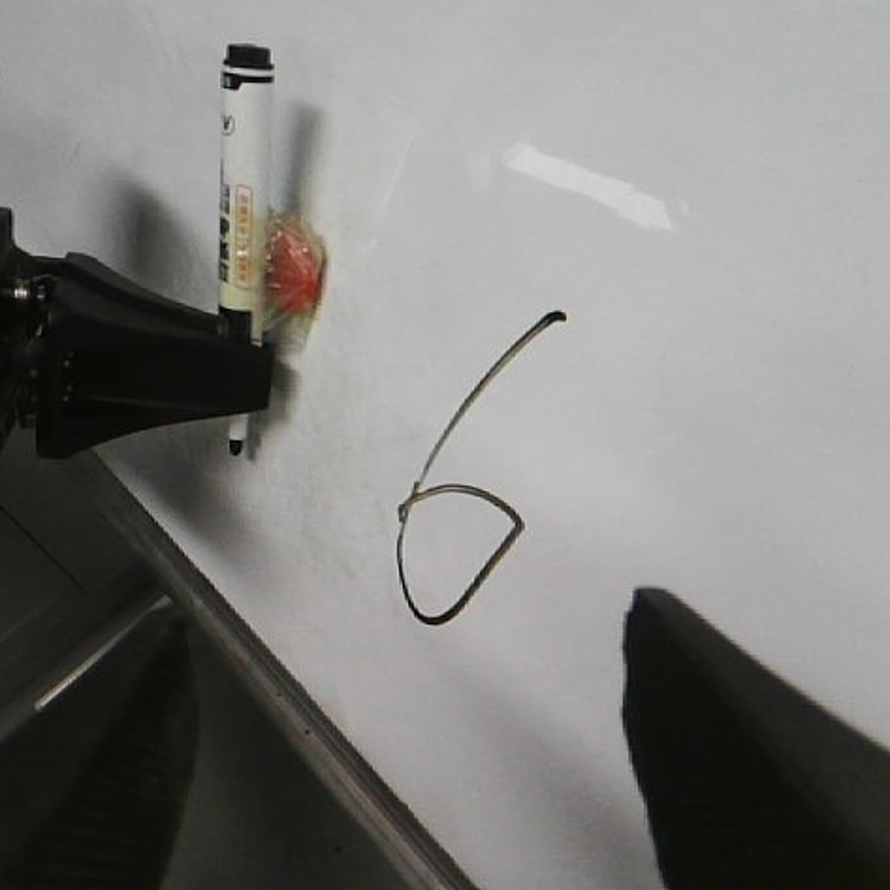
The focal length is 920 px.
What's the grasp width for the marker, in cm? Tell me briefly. Probably around 1.5 cm.
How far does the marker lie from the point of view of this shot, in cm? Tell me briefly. 27.4 cm or so.
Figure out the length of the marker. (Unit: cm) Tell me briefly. About 9.0 cm.
